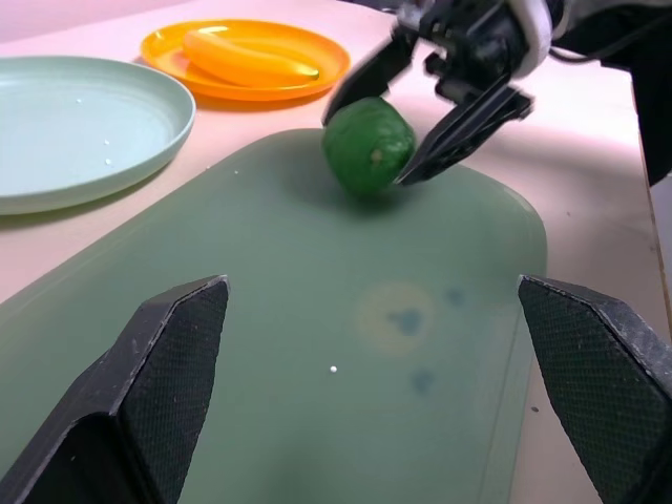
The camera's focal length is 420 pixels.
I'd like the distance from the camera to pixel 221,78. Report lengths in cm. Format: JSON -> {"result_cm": 37.4}
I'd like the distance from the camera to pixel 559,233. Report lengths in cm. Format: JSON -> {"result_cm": 26.1}
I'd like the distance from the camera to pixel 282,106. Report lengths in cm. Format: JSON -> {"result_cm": 36.2}
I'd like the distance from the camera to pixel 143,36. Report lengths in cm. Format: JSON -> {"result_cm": 45.7}
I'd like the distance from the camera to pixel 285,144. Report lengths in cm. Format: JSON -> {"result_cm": 30.7}
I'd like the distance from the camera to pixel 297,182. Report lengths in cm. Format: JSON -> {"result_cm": 27.0}
